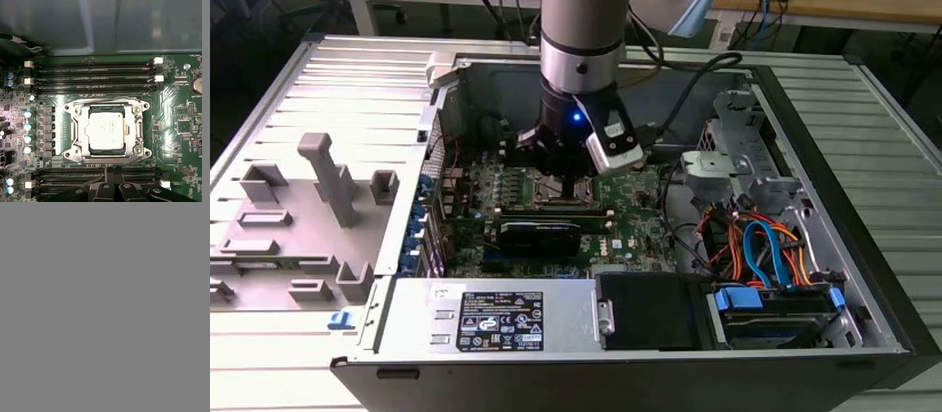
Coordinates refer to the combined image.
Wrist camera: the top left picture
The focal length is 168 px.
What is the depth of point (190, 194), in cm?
19.2
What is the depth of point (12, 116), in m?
0.20
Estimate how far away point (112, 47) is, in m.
0.18
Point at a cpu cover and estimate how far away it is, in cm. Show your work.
Location: (137, 122)
Opposite edges: (105, 99), (105, 164)
Apparent size = 164 - 99 = 65 px
Physical size ≈ 7.6 cm
Distance = focal length · physical size / apparent size = 168 · 7.6 / 65 = 19.6 cm
